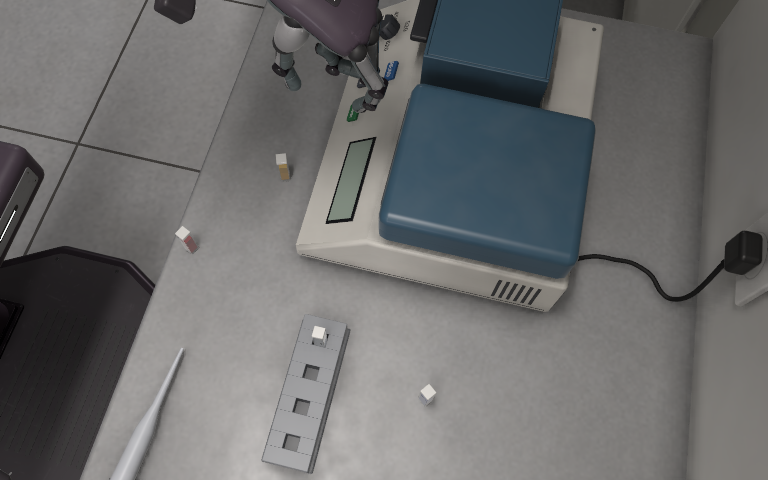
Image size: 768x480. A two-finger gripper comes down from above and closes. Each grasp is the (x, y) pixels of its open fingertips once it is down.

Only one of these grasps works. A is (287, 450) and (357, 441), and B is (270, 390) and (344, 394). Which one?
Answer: B

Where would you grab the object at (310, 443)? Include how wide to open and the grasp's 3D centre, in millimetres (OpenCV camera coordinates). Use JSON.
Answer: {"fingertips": [[276, 385], [338, 400]], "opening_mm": 74, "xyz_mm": [-89, 177, 801]}

